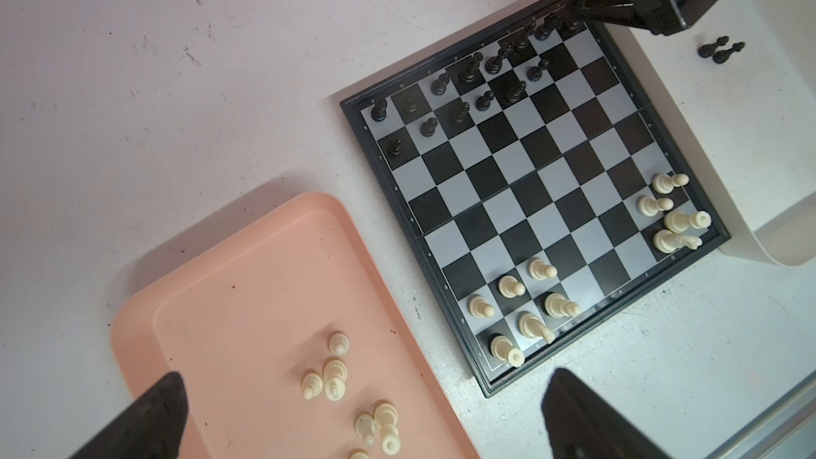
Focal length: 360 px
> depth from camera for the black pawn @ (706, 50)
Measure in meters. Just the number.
0.347
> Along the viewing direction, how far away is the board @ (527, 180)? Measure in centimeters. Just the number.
30.5
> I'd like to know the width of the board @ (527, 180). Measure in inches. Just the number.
9.6
